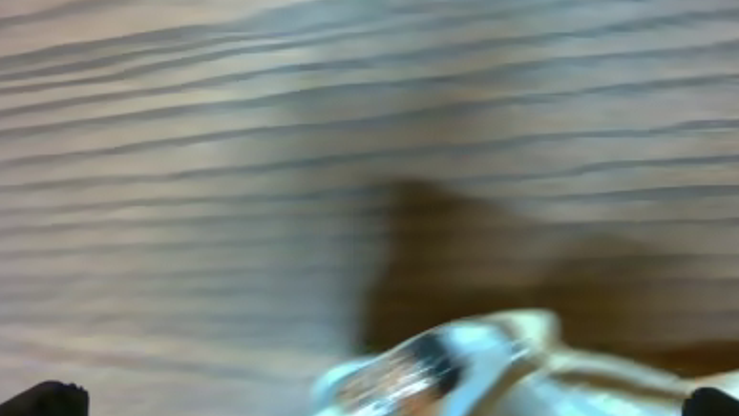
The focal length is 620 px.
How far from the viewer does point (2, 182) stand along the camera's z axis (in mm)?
195

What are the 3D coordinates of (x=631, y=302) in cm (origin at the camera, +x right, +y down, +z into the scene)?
(7.6, 2.7, 17.8)

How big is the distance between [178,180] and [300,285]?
48 millimetres

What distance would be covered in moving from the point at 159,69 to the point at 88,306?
0.082m

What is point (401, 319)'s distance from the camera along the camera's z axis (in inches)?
7.46

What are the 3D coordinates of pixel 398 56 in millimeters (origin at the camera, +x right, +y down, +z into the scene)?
(8, -41, 168)

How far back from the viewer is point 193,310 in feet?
0.650

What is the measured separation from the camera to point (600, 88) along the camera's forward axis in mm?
163

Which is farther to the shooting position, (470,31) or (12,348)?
(12,348)

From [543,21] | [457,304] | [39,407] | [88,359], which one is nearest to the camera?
[39,407]

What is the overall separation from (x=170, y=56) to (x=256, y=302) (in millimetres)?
78

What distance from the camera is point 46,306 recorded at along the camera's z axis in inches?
8.07

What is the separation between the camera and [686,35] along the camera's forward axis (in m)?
0.156

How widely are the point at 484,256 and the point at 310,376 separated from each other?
0.068m

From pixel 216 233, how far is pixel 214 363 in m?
0.044

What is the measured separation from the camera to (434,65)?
0.167 m

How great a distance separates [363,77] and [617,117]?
0.070 metres

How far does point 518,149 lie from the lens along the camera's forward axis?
0.559ft

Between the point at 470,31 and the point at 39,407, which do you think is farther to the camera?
the point at 470,31

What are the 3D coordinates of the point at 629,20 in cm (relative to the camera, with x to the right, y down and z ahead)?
(6.8, -4.9, 15.7)

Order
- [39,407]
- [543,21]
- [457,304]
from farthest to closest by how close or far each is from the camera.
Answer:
[457,304] → [543,21] → [39,407]

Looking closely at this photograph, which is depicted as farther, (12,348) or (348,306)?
(12,348)

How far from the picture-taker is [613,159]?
168 mm
